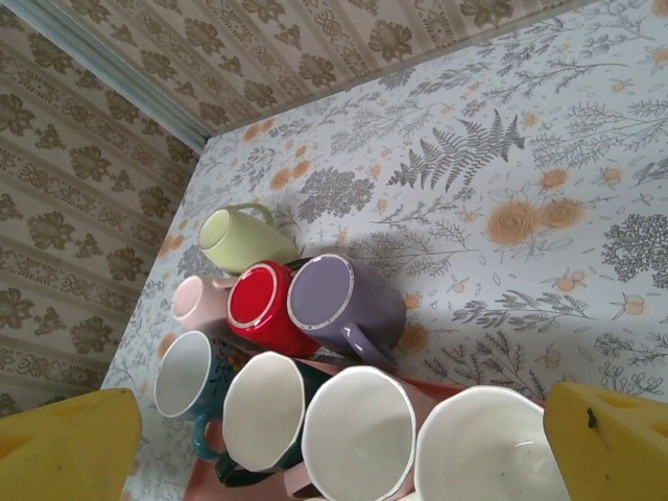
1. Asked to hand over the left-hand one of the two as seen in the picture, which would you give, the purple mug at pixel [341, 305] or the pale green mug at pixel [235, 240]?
the pale green mug
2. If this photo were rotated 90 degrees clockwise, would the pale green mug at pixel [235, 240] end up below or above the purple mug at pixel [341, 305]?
above
